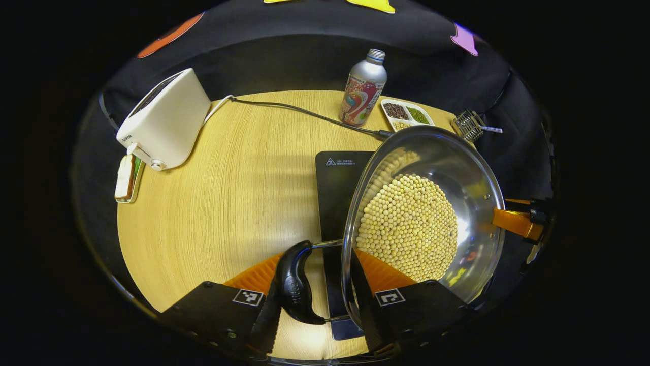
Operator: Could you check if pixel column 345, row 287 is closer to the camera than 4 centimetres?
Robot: No.
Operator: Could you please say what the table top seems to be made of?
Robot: Light-coloured wood
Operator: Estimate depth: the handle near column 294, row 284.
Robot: That's 9.4 centimetres.
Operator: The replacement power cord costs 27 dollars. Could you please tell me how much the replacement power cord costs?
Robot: The replacement power cord costs 27 dollars.
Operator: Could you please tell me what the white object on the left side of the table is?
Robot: It looks like a white toaster.
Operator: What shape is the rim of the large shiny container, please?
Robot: Round
